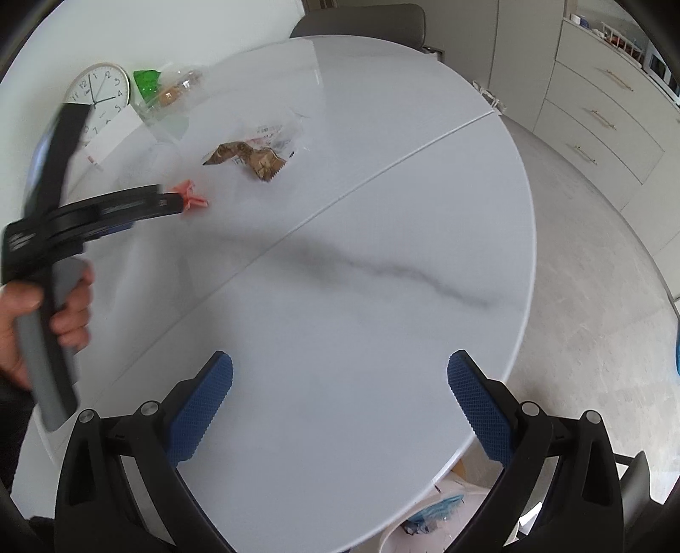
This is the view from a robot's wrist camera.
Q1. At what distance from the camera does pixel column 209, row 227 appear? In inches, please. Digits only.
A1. 9.9

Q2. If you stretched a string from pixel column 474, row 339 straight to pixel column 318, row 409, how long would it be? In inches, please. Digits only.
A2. 4.8

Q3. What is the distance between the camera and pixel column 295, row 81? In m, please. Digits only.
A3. 0.370

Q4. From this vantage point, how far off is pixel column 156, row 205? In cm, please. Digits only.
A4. 15.4

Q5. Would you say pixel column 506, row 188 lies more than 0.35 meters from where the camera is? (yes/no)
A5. no

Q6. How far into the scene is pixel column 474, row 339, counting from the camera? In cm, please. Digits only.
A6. 17.0

